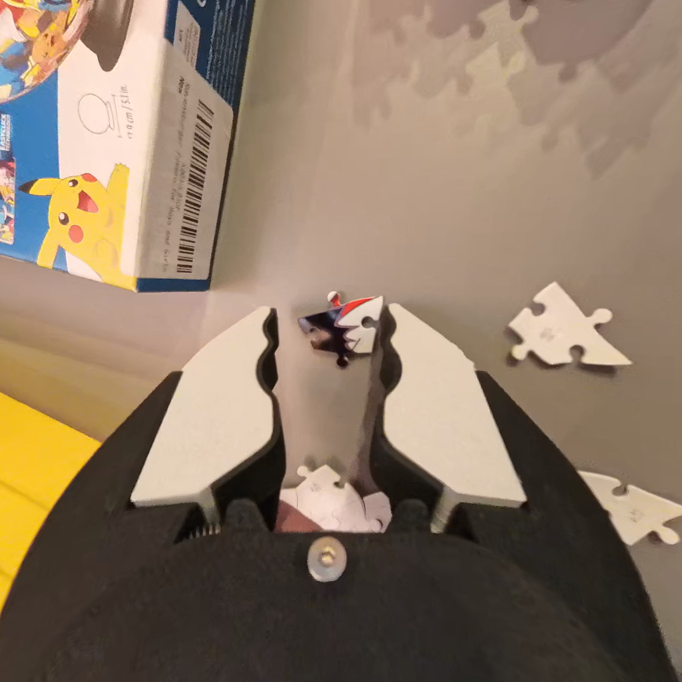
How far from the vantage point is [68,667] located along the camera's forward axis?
3.9cm

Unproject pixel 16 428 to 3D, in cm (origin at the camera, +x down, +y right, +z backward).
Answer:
(4.7, -17.7, -17.0)

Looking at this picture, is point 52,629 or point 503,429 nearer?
point 52,629

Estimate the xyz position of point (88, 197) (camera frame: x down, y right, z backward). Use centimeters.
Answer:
(-5.1, -9.0, -11.1)

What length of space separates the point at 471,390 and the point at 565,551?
3.8 cm

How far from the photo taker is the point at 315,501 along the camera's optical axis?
0.535ft

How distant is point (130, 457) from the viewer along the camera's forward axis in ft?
0.220

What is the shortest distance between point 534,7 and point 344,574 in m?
0.185

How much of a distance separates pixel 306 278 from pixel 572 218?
0.109 m

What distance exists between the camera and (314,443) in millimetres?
162

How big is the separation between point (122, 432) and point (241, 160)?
12.9 centimetres

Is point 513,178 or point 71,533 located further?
point 513,178

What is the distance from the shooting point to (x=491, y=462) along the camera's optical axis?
0.069 m

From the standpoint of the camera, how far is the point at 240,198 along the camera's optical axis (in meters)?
0.150

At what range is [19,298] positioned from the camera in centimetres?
18.4

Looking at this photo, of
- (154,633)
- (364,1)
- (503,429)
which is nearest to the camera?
(154,633)

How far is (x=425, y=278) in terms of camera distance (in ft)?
0.460

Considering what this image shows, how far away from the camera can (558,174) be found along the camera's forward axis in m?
0.125

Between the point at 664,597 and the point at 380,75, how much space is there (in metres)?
0.245

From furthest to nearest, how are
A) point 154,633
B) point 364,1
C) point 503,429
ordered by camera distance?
point 364,1 > point 503,429 > point 154,633

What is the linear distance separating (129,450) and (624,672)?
0.288 ft

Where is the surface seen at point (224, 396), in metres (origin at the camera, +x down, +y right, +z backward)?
(0.014, -0.030, -0.082)

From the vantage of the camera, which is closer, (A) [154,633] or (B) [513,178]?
(A) [154,633]
